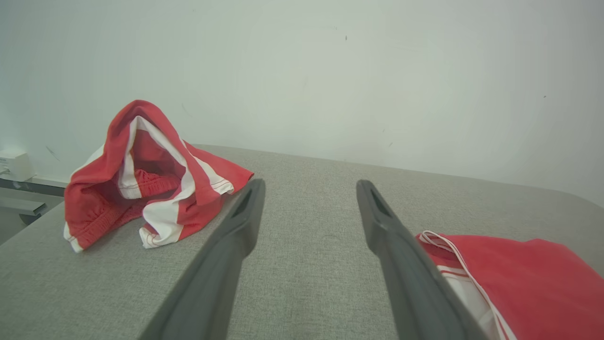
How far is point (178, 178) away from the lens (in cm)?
27.7

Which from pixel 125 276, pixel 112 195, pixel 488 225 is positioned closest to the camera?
pixel 125 276

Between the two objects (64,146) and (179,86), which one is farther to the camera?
(64,146)

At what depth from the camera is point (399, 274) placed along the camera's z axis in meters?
0.067

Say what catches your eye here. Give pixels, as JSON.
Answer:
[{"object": "ledge", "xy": [35, 182]}, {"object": "small white box", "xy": [14, 165]}]

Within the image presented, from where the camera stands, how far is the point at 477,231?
31.2 cm

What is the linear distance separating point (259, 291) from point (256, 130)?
1.675 feet

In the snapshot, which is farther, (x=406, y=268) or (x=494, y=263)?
(x=494, y=263)

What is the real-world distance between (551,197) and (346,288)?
54.3 centimetres

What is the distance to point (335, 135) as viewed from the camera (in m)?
0.650

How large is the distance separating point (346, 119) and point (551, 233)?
468 millimetres

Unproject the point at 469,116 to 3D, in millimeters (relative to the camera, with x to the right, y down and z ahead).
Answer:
(457, -176, 614)

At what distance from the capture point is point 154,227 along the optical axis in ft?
0.773

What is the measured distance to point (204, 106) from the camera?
0.622 metres

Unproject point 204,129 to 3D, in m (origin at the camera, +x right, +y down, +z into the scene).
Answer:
(-0.279, -0.148, 0.651)

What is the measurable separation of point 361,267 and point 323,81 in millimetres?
489

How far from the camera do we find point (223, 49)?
1.834 feet

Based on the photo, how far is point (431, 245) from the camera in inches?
9.83
